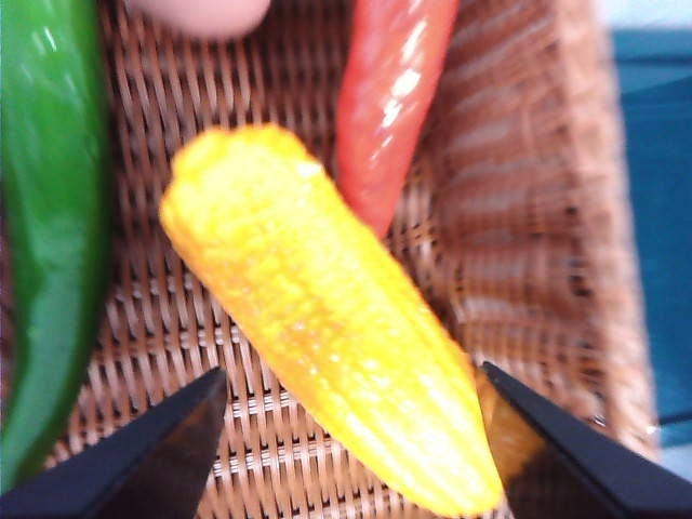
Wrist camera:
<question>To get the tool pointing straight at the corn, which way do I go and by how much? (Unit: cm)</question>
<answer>Left by 0.9 cm and up by 0.3 cm.</answer>
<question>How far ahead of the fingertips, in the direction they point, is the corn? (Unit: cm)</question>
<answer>0.5 cm.</answer>
